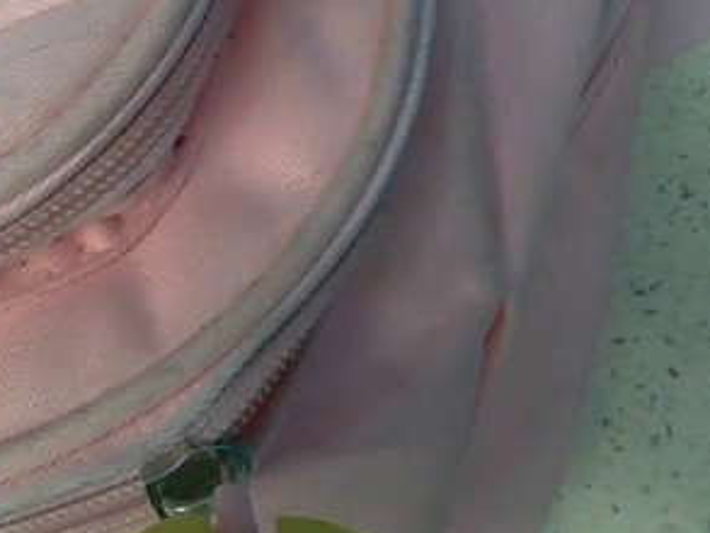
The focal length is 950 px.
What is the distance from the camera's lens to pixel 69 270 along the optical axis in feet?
0.41

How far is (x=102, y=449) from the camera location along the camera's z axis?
116 mm

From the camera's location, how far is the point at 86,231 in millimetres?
124

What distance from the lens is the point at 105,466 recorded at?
116mm
